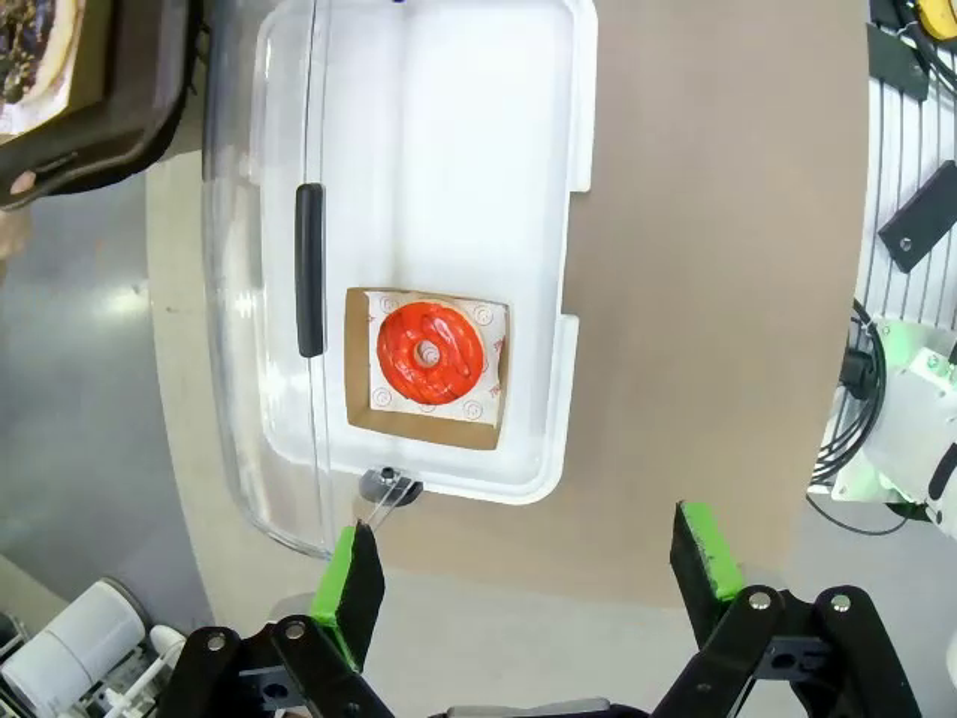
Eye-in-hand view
Tell me the distance from the viewpoint to the brown paper box @ x=450, y=433. Roughly is fine.
About 483 mm.
the donut @ x=429, y=350, width
Roughly is fine.
About 92 mm.
What's the straight distance from the donut @ x=429, y=350 over to the brown paper box @ x=450, y=433? Roughly is fine.
About 79 mm.
Say the depth of the donut @ x=429, y=350. Roughly is fine.
About 457 mm.
